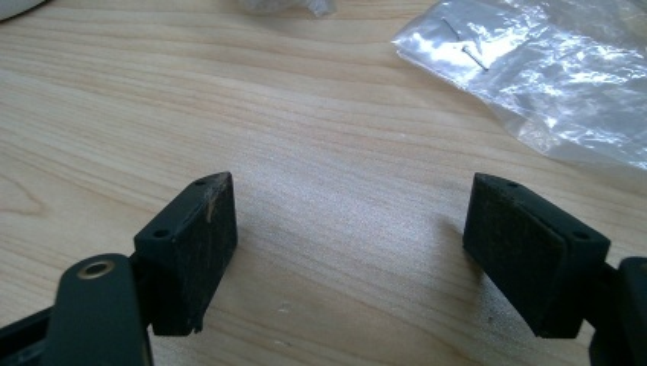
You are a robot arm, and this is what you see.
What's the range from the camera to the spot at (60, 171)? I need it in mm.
That's 115 millimetres.
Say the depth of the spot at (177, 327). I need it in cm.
Depth: 6.5 centimetres.
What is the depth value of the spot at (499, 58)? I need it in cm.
Estimated at 12.8 centimetres.
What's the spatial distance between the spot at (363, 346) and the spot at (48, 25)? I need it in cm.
Somewhere around 19.2 centimetres.
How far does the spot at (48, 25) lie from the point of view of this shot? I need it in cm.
Maybe 15.2 centimetres.
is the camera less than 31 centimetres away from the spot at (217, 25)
yep
